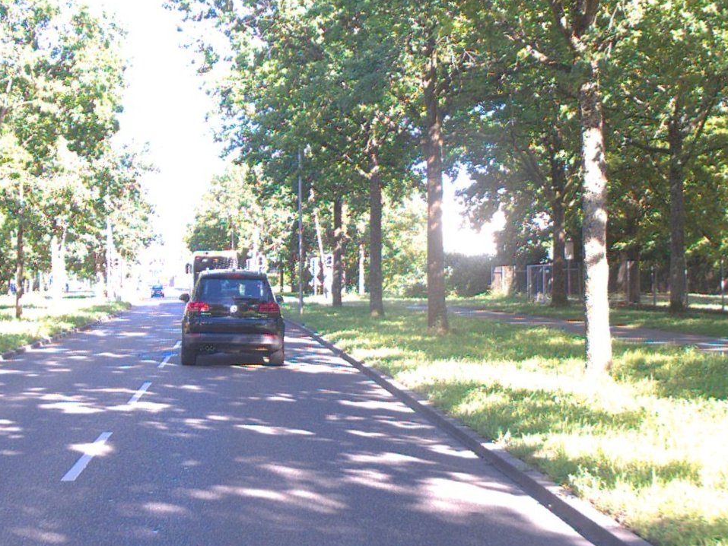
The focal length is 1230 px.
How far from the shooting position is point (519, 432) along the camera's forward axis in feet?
36.6

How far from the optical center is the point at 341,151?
41399 mm

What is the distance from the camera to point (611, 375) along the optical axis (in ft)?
54.0

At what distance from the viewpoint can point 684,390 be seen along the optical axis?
49.0 feet

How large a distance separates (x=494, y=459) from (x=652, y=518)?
333 cm

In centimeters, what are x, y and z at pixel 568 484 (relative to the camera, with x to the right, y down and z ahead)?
(145, 143, 883)

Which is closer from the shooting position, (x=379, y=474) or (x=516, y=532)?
(x=516, y=532)

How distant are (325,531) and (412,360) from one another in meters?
12.4

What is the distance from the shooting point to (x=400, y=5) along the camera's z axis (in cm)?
1887

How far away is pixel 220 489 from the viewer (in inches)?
349

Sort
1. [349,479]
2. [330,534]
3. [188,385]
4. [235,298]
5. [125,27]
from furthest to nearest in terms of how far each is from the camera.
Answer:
[125,27] > [235,298] > [188,385] > [349,479] > [330,534]

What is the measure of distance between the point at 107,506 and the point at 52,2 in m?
25.4

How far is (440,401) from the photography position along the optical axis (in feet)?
47.0

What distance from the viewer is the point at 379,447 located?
1131 cm

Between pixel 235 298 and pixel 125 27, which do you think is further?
pixel 125 27

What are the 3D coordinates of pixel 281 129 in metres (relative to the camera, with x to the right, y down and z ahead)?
(-2.50, -4.14, 37.13)

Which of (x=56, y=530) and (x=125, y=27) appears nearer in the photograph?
(x=56, y=530)

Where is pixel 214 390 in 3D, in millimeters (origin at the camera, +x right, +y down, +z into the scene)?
(-2073, 1549, 16915)

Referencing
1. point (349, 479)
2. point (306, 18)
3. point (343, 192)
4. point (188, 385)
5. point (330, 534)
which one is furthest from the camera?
point (343, 192)

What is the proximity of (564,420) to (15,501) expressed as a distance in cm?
538

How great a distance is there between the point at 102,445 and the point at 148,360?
11195mm

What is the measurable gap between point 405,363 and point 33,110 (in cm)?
2130

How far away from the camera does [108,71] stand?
36343mm
